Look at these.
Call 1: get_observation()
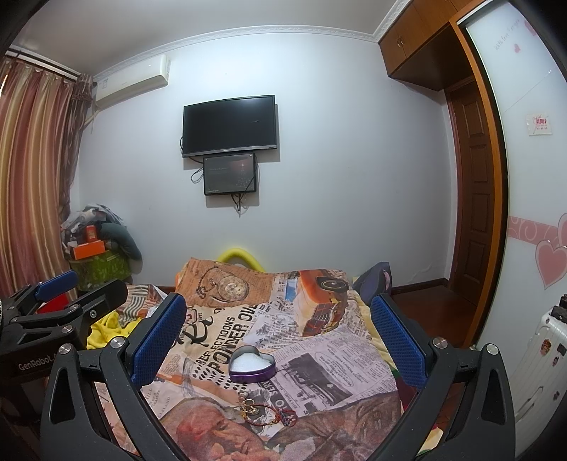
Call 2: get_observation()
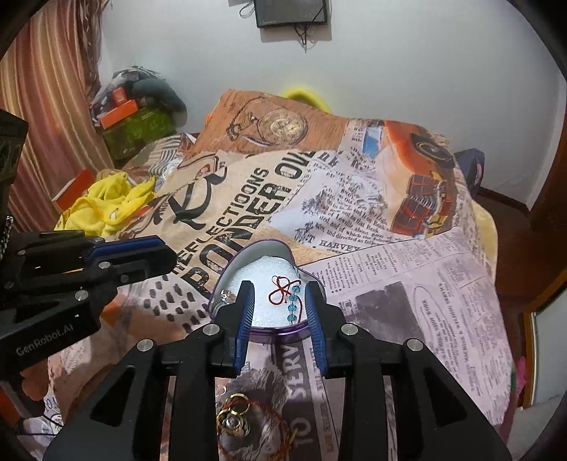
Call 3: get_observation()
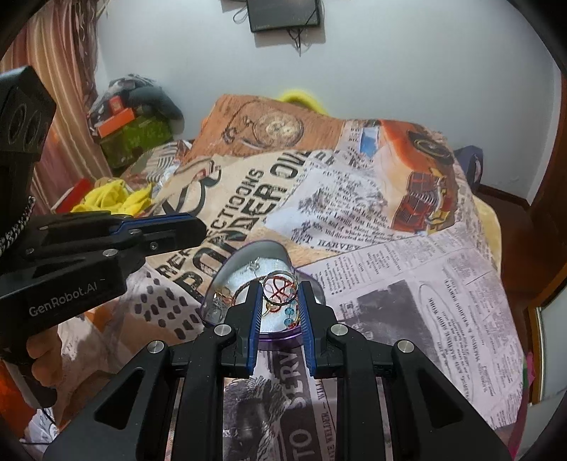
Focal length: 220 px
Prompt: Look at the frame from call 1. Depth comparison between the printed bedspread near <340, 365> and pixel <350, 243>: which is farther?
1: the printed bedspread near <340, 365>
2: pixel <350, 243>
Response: 2

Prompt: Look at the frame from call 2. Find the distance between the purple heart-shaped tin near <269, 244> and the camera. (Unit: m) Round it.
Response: 0.2 m

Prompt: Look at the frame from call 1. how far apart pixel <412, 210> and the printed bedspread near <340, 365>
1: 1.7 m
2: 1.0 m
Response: 1

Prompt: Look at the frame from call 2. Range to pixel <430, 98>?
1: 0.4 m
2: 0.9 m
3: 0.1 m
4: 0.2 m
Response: 2

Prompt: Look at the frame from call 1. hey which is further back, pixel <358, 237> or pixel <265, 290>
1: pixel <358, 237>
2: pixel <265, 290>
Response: 1

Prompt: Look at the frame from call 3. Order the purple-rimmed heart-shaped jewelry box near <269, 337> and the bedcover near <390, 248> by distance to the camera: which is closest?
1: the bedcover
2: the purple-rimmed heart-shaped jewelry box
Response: 2

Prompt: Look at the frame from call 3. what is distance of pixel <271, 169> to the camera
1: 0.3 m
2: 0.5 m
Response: 1

